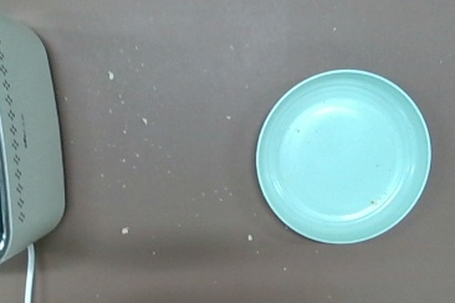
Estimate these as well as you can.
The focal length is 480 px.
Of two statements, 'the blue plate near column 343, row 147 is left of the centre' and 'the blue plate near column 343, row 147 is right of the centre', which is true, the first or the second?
the second
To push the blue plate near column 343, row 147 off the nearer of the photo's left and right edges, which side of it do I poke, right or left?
left
